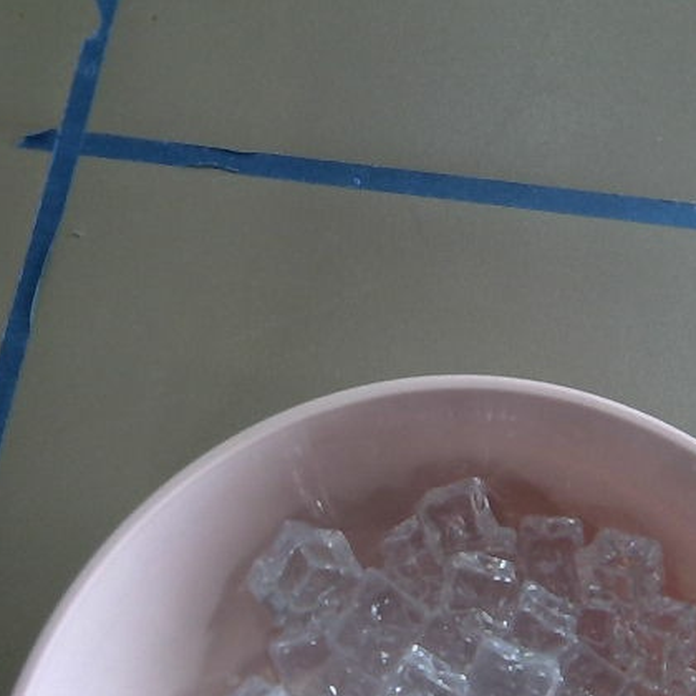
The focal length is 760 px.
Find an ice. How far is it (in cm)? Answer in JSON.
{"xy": [551, 539], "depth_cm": 23.3}
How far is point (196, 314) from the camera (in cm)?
28.6
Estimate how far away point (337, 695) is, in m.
0.22
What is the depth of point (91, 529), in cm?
27.0
